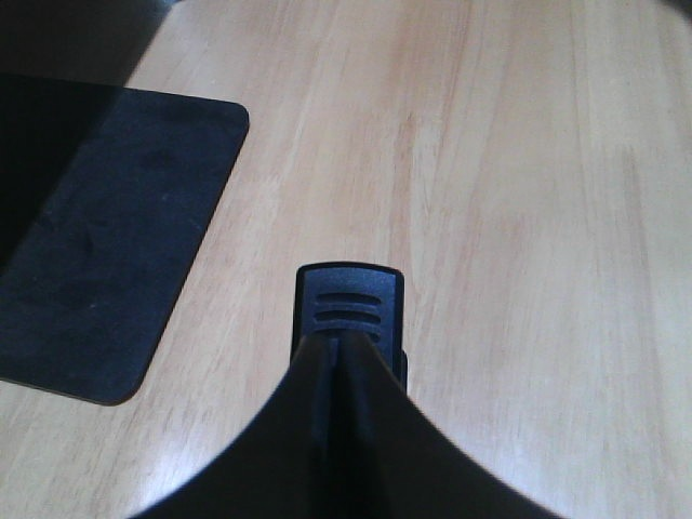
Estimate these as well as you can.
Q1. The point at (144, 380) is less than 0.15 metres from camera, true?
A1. no

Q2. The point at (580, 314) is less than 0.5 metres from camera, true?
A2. yes

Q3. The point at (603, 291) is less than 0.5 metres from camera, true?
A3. yes

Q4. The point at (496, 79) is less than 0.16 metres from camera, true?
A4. no

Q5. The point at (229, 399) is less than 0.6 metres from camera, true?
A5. yes

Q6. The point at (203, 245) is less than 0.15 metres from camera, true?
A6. no

